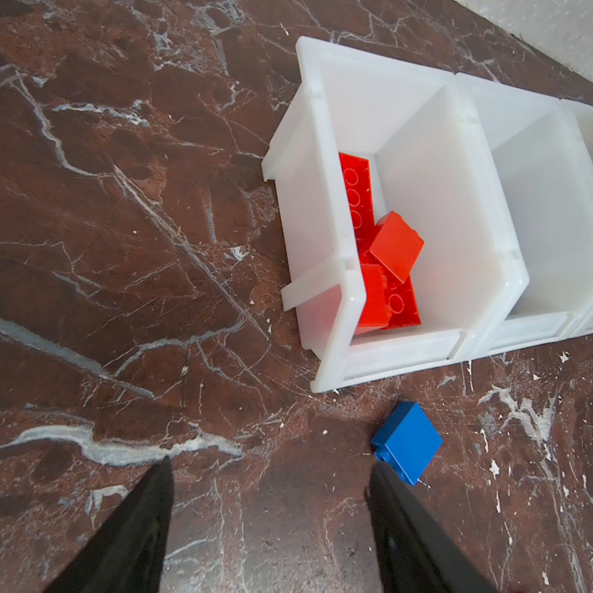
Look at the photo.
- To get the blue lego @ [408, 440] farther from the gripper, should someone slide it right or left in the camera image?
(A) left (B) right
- B
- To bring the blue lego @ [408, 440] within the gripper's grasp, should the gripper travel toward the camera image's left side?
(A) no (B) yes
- A
